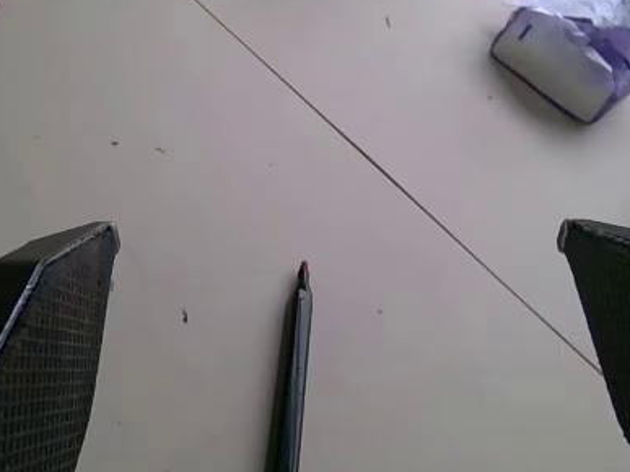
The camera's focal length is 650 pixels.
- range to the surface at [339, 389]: 255 millimeters
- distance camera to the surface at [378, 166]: 352 millimeters
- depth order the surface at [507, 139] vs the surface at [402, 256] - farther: The surface at [507, 139]
